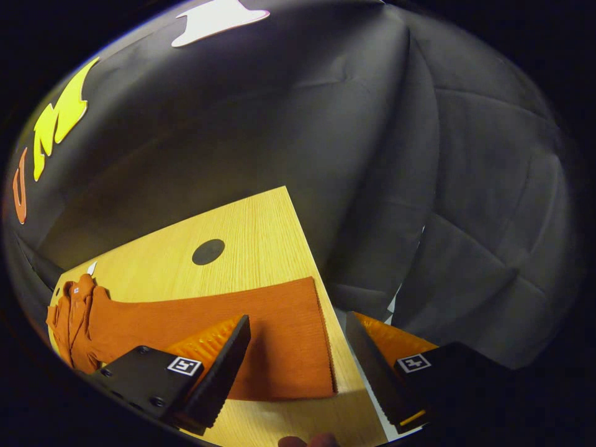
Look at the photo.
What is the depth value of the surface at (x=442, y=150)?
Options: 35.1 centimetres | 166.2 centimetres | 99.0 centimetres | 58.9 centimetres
35.1 centimetres
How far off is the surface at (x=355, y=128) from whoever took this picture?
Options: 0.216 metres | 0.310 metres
0.310 metres
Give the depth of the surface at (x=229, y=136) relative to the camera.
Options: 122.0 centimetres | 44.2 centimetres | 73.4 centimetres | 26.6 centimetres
26.6 centimetres
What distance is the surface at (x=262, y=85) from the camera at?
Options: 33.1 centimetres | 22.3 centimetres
22.3 centimetres
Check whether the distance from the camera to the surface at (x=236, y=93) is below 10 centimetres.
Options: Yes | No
No
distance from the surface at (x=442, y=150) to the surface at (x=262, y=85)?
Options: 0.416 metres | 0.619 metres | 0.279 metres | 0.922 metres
0.416 metres
